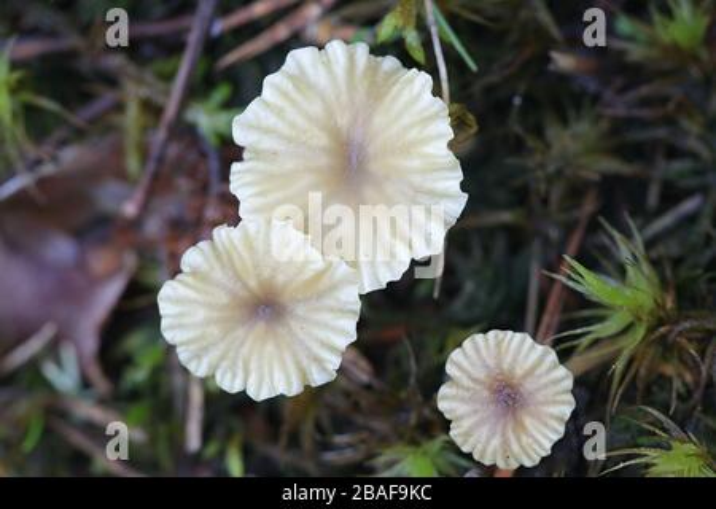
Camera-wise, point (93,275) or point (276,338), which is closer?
point (276,338)
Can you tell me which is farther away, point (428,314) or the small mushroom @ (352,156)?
point (428,314)
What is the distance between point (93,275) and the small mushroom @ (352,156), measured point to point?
0.043 meters
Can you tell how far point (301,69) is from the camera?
0.103 meters
